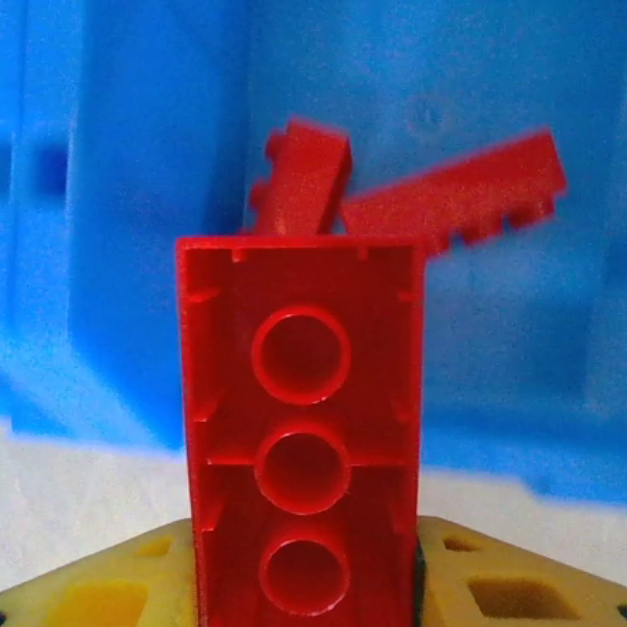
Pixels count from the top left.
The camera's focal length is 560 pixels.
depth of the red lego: 0.08 m.
